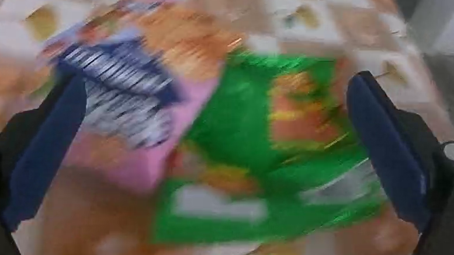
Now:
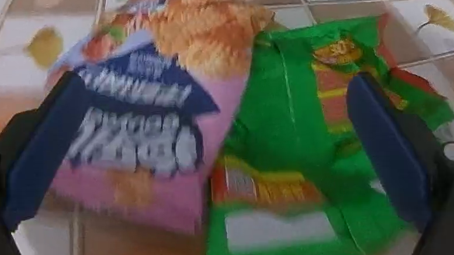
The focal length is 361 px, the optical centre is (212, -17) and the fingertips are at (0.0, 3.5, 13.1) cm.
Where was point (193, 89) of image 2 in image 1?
[171, 82]
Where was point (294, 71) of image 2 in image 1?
[254, 90]
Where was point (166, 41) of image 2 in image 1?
[153, 40]
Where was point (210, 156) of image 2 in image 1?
[174, 139]
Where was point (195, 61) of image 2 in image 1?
[175, 61]
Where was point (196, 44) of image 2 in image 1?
[178, 47]
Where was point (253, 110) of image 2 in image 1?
[214, 113]
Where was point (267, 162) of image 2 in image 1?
[219, 156]
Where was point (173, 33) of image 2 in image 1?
[159, 35]
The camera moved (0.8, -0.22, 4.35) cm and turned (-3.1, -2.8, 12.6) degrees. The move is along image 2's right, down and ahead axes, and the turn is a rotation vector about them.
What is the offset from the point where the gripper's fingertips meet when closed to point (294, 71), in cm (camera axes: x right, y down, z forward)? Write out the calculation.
Same point in image 1: (254, 90)
Lens distortion: small
Without the rotation = (254, 90) rotated by (3.1, 2.8, -12.6) degrees = (291, 56)
Disparity in y = 56 − 71 = -15 px
Pixels from centre = 56 − (-17) = 73 px
Depth = (focal length × move down − pixels from centre × move ahead) ÷ disparity = (361 × (-0.22) − 73 × 4.35) ÷ (-15) = (-79.42 − 317.55) ÷ (-15) = -396.97 ÷ (-15) = 26.5 cm
Right of the camera ≈ 6.2 cm
Down from the camera ≈ 6.7 cm
Offset = (right, down, depth) − fingertips = (6.2, 6.7, 26.5) − (0.0, 3.5, 13.1) = (6.2, 3.2, 13.4) cm
If I closed now, would that point be between the fingertips? no
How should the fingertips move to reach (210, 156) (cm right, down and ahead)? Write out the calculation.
Same point in image 1: (174, 139)
Lens distortion: significant, but it mostly cancels in the depth
Without the rotation = (174, 139) rotated by (3.1, 2.8, -12.6) degrees = (224, 119)
Disparity in y = 119 − 156 = -37 px
Pixels from centre = 119 − (-17) = 136 px
Depth = (focal length × move down − pixels from centre × move ahead) ÷ disparity = (361 × (-0.22) − 136 × 4.35) ÷ (-37) = (-79.42 − 591.6) ÷ (-37) = -671.02 ÷ (-37) = 18.1 cm
Right of the camera ≈ -0.1 cm
Down from the camera ≈ 9.5 cm
Offset = (right, down, depth) − fingertips = (-0.1, 9.5, 18.1) − (0.0, 3.5, 13.1) = (-0.1, 6.0, 5.0) cm
If I closed now, would that point be between the fingertips? no
